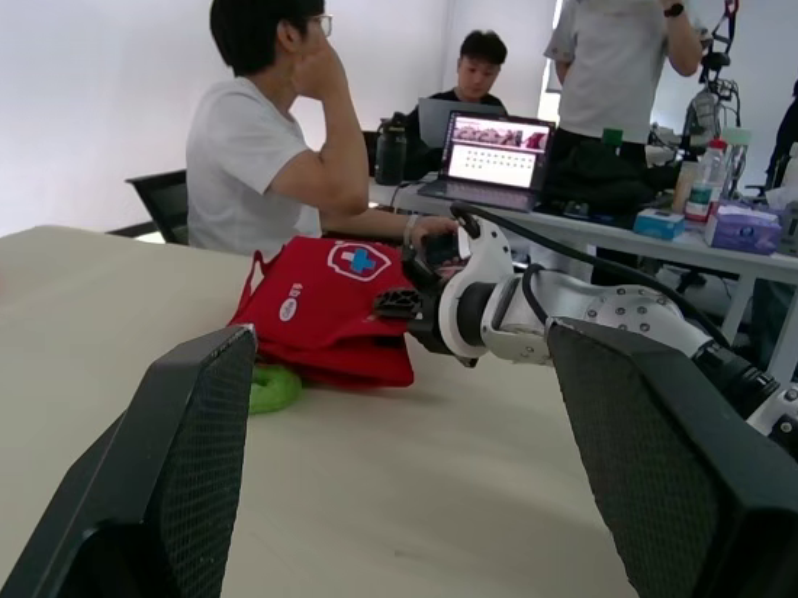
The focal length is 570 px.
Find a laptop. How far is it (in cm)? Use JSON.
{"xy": [495, 157], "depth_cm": 146.9}
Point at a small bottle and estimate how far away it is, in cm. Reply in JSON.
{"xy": [711, 174], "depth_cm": 118.6}
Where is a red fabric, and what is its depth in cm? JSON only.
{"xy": [311, 306], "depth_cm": 48.6}
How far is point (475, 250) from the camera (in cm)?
43.2
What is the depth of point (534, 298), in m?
0.366
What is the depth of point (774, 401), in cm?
29.8
